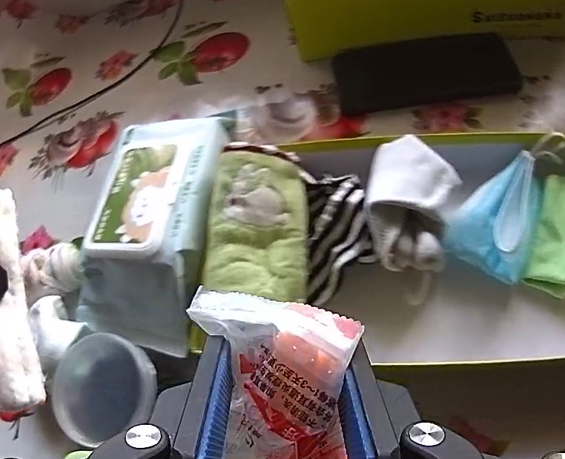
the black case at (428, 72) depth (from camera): 36.3 cm
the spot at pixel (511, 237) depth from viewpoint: 24.3 cm
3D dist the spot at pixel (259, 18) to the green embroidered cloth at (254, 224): 31.2 cm
